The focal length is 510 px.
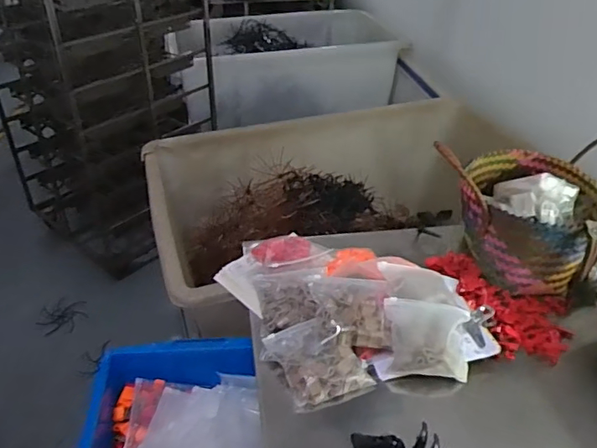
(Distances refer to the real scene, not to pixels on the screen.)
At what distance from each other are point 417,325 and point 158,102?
1634 mm

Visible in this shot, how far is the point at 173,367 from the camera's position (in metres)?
1.052

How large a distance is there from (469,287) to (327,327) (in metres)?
0.339

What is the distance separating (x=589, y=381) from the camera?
887 millimetres

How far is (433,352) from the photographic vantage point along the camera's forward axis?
85.4cm

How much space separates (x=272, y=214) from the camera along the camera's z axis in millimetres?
1721

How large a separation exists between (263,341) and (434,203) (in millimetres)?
1495

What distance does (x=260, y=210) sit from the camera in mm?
1787

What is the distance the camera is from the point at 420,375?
88.5 cm

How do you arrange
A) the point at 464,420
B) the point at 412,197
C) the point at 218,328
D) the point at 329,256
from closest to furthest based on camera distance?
the point at 464,420, the point at 329,256, the point at 218,328, the point at 412,197

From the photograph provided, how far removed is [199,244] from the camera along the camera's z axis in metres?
1.843

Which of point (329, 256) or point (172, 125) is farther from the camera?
point (172, 125)

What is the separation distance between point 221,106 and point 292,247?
1484 mm

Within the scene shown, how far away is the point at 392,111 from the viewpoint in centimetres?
195.4

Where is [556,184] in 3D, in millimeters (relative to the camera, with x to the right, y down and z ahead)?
(475, -74, 984)

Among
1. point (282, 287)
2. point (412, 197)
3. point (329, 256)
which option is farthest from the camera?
point (412, 197)

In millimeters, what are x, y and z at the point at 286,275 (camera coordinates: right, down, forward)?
(-25, 104, 1042)

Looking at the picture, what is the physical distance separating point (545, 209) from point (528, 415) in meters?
0.364

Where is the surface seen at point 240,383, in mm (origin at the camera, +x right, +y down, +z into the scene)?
(-119, 325, 1042)

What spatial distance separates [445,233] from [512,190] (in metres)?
0.184

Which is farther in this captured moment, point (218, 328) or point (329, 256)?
point (218, 328)

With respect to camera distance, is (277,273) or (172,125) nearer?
(277,273)

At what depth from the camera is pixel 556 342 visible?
94.5 centimetres
